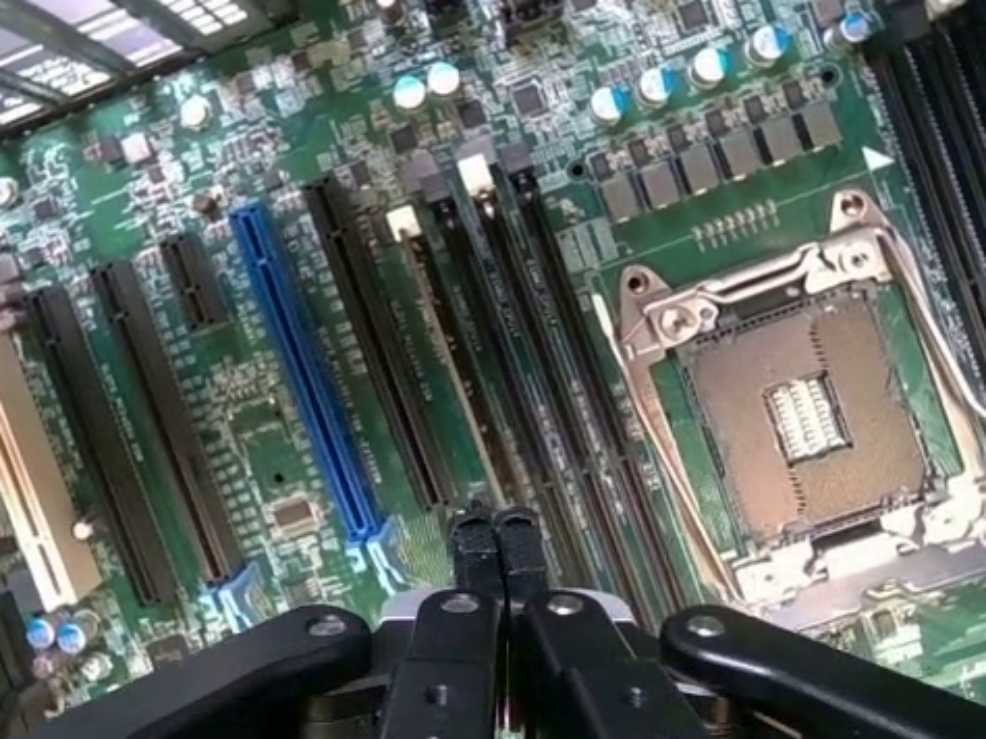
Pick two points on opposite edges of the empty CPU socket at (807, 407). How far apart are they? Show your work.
True size ≈ 8.4 cm
Edges: (757, 263), (871, 590)
Size in the image = √((871 - 757)² + (590 - 263)²) = 346 px
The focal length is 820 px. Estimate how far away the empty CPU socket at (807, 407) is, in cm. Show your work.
Distance from the camera = focal length × true size / size in the image = 820 × 8.4 / 346 = 19.9 cm
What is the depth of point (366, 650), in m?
0.101
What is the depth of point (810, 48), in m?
0.203
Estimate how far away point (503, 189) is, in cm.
21.0
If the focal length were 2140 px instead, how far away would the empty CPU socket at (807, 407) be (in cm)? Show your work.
Distance from the camera = focal length × true size / size in the image = 2140 × 8.4 / 346 = 52.0 cm
